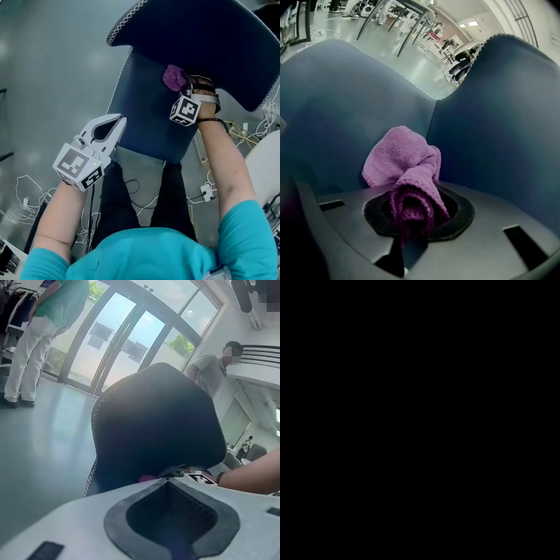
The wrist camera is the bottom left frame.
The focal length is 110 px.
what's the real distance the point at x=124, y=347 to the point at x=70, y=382 Straight line: 146.1 centimetres.
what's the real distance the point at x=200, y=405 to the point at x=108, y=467 Straight line: 35.9 centimetres.
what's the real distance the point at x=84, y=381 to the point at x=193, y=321 Straight line: 327.3 centimetres.
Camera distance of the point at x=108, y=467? Roughly 31.9 centimetres from the viewpoint.
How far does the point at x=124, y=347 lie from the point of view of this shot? 238.3 centimetres.
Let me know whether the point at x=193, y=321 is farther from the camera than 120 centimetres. Yes.
